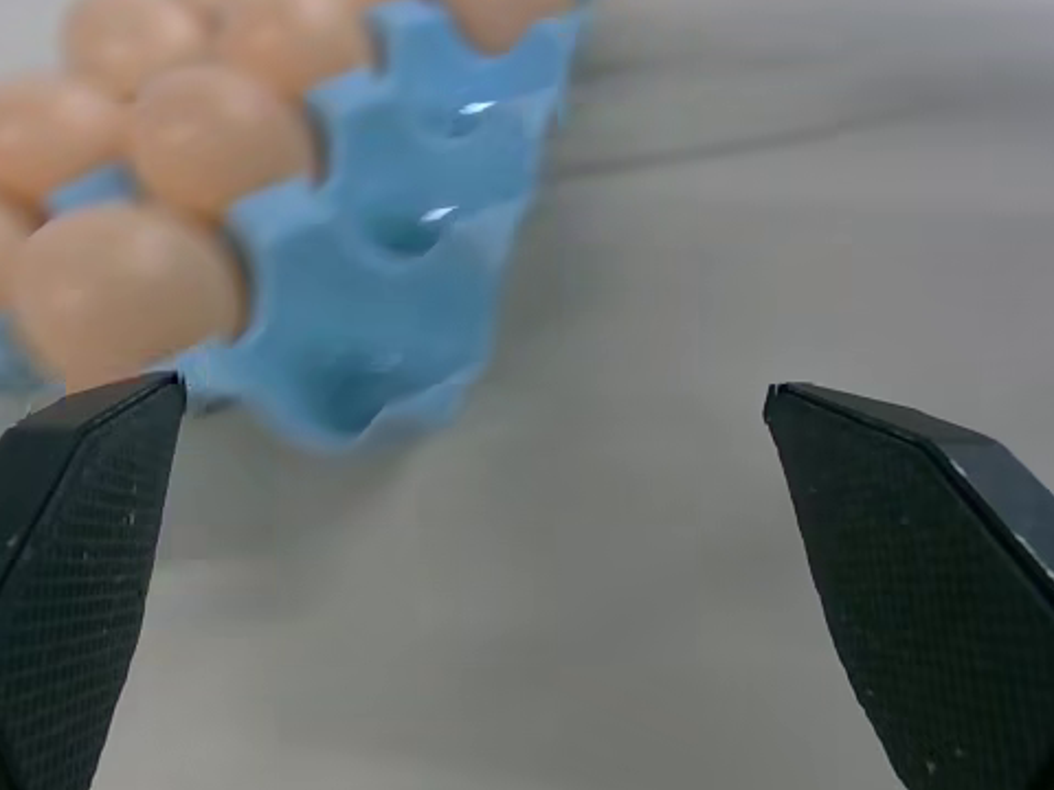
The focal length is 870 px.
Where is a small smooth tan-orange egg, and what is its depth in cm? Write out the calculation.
Location: (121, 284)
Opposite edges: (13, 326), (225, 247)
Size in the image = √((225 − 13)² + (326 − 247)²) = 226 px
True size ≈ 4.3 cm
Depth = focal length × true size ÷ size in the image = 870 × 4.3 ÷ 226 = 16.6 cm
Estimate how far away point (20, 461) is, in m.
0.072
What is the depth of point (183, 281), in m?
0.162
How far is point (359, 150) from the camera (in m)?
0.205
